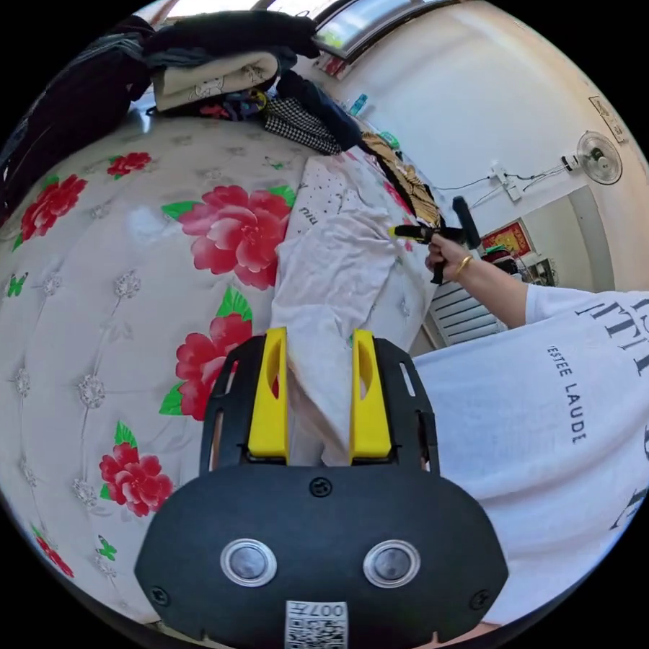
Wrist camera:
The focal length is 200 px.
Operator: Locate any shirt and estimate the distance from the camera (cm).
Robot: 330,294, 31.8cm
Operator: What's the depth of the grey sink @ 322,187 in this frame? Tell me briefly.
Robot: I don't see a grey sink.
